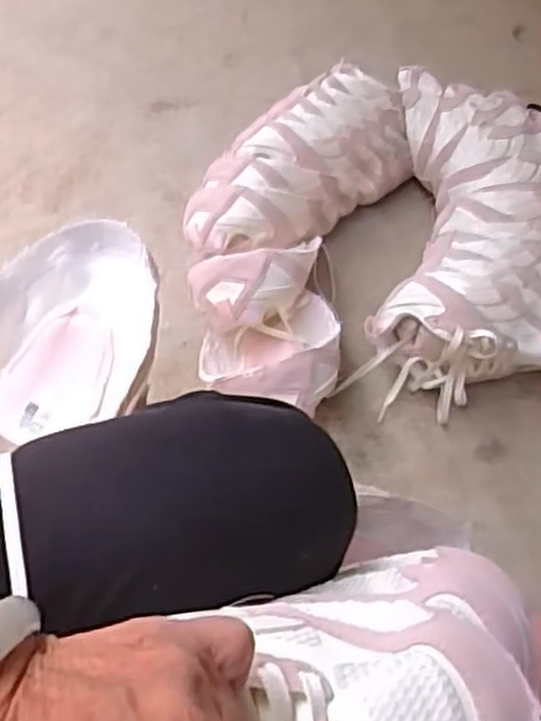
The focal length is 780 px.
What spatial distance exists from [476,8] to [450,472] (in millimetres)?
862

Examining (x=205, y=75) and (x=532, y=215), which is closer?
(x=532, y=215)

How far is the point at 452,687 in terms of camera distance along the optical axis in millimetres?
299

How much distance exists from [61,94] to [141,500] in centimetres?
95.0

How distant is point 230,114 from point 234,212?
32.3cm

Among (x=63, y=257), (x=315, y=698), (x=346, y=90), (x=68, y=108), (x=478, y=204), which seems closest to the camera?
(x=315, y=698)

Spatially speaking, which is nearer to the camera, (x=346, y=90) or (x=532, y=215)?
(x=532, y=215)

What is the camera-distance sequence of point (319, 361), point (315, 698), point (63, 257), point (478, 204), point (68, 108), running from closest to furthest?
point (315, 698) → point (63, 257) → point (319, 361) → point (478, 204) → point (68, 108)

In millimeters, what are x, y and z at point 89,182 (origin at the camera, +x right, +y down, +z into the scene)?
(-250, -248, 1056)

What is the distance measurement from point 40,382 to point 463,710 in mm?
423

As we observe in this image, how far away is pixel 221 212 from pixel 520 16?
755 millimetres

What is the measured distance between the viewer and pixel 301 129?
0.93 meters

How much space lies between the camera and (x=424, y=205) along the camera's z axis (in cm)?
101.0

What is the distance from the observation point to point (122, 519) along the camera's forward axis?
0.37 metres

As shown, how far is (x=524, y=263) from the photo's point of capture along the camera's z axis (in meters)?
0.82

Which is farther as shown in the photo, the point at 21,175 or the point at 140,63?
the point at 140,63

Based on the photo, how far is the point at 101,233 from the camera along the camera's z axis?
610 millimetres

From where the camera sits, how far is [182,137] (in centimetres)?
109.5

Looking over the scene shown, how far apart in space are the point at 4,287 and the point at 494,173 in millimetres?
586

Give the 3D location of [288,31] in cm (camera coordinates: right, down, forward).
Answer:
(2.8, -52.8, 119.0)

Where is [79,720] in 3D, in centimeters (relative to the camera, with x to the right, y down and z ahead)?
(-5.0, 9.4, 22.2)

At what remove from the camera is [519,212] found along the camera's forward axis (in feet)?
2.80

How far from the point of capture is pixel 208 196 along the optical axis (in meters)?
0.87
